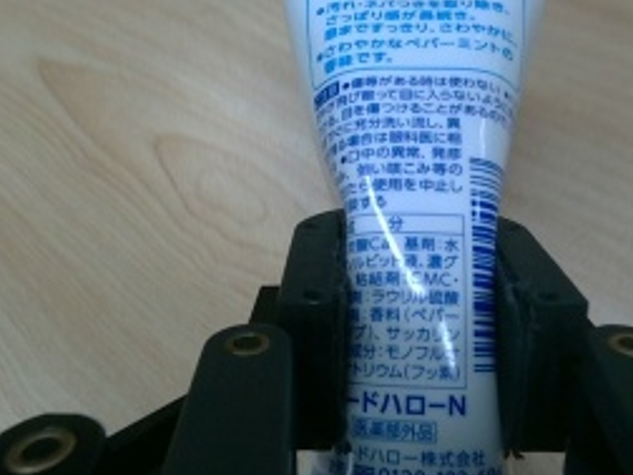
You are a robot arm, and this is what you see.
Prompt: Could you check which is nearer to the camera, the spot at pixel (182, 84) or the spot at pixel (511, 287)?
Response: Of the two, the spot at pixel (182, 84) and the spot at pixel (511, 287), the one nearest the camera is the spot at pixel (511, 287).

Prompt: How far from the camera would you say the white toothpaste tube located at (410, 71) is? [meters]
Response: The white toothpaste tube located at (410, 71) is at a depth of 0.091 metres.

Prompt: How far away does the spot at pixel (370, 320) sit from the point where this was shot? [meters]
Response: Looking through the camera, the spot at pixel (370, 320) is about 0.087 metres away.

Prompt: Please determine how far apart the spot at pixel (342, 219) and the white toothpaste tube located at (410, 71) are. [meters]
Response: A straight line from the spot at pixel (342, 219) to the white toothpaste tube located at (410, 71) would be 0.028 metres long.

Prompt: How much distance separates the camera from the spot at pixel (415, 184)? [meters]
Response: The camera is separated from the spot at pixel (415, 184) by 0.089 metres.

